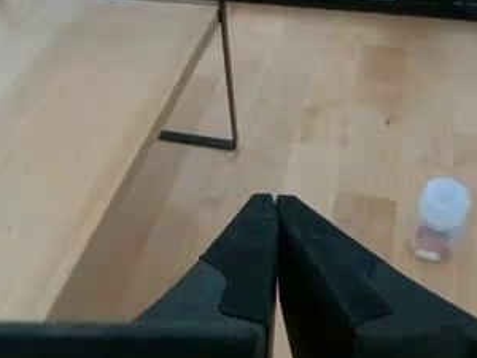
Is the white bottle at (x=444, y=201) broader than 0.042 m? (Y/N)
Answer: N
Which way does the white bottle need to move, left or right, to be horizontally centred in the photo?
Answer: left
